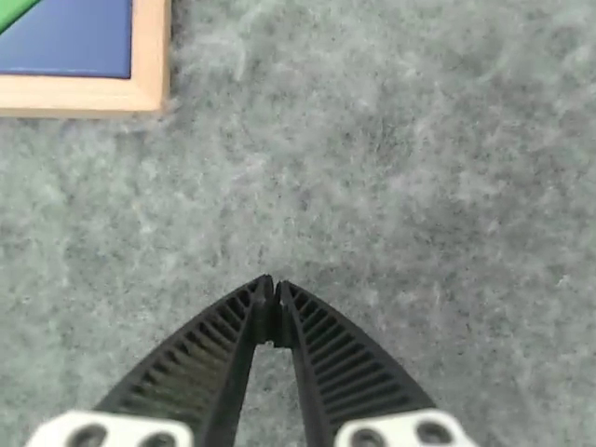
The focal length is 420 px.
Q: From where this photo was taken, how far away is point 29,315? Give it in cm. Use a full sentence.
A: Point 29,315 lies at roughly 12.7 cm from the camera.
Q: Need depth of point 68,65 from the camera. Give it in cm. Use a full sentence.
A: Point 68,65 lies at roughly 12.4 cm from the camera.
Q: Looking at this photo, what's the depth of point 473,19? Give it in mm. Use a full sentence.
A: In this image, the depth of point 473,19 is roughly 146 mm.
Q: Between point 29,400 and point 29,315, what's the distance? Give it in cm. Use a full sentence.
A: Between point 29,400 and point 29,315, the distance is 2.6 cm.
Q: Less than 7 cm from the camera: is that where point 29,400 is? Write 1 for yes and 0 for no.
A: 0
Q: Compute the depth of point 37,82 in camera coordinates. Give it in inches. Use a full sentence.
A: The z-distance from the camera to point 37,82 is 4.8 in.
